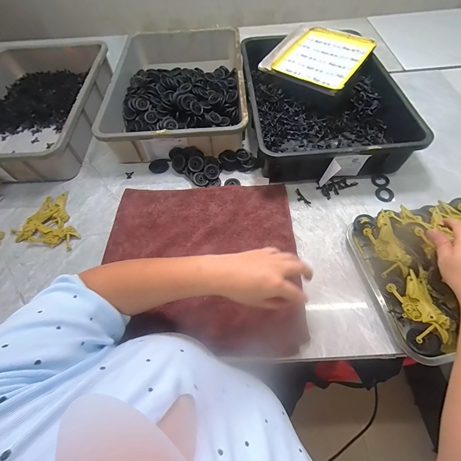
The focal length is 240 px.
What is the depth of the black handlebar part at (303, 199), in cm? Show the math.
Opposite edges: (295, 189), (310, 205)
Real size ≈ 4.9 cm
Size in the image = √((310 − 295)² + (205 − 189)²) = 22 px
Distance = focal length × real size / size in the image = 240 × 4.9 / 22 = 53.5 cm
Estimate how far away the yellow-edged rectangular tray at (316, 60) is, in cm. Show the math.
Opposite edges: (258, 68), (376, 44)
Real size ≈ 33.7 cm
Size in the image = √((376 − 258)² + (68 − 44)²) = 120 px
Distance = focal length × real size / size in the image = 240 × 33.7 / 120 = 67.4 cm
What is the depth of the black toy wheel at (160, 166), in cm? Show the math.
Opposite edges: (148, 166), (169, 166)
Real size ≈ 5.3 cm
Size in the image = 169 − 148 = 21 px
Distance = focal length × real size / size in the image = 240 × 5.3 / 21 = 60.6 cm
